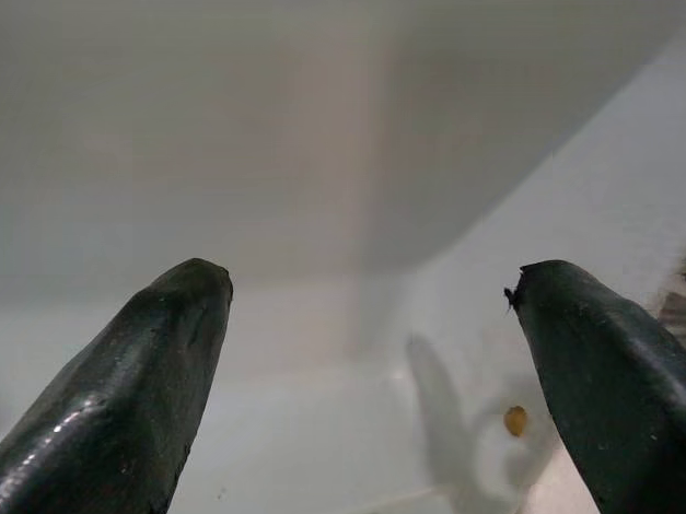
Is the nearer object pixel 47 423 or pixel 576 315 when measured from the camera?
pixel 47 423

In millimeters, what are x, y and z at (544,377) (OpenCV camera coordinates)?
(40, 24, 87)

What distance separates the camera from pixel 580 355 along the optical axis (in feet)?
0.245

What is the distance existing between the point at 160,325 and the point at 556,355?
6.9cm

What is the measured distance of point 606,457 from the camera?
0.228ft

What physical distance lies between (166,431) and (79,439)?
15 millimetres

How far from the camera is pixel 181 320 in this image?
0.237 feet

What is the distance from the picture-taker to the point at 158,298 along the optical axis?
0.072 meters

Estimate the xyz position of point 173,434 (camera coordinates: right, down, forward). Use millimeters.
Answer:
(-27, 28, 70)

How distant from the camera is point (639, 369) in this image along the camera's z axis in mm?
64

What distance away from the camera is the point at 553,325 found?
0.082 meters

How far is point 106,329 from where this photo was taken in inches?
2.62

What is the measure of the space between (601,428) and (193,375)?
2.69 inches

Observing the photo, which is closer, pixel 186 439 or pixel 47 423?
pixel 47 423

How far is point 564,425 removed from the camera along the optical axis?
81 mm

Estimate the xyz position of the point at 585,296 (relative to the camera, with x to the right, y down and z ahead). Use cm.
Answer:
(4.2, 0.7, 7.6)

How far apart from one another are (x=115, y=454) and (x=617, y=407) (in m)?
0.072

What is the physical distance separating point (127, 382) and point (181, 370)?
1.2 cm

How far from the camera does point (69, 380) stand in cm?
5.9

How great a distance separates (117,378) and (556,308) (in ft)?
0.240
